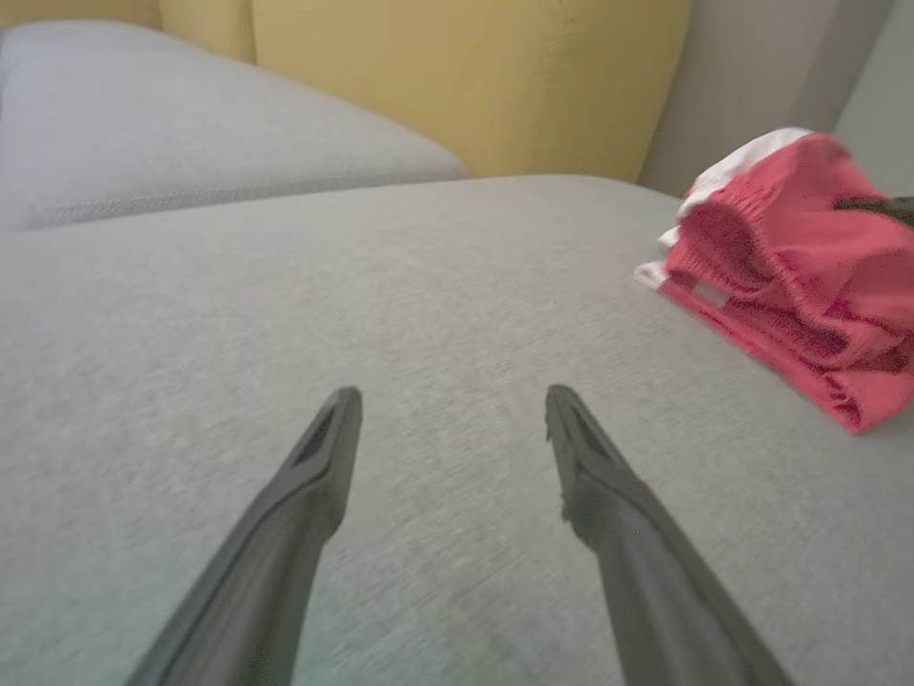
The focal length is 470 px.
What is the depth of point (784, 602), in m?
0.142
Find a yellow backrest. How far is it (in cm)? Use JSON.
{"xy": [468, 75], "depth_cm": 68.1}
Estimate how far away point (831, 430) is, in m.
0.210
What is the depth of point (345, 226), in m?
0.297
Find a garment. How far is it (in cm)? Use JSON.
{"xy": [812, 275], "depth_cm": 22.6}
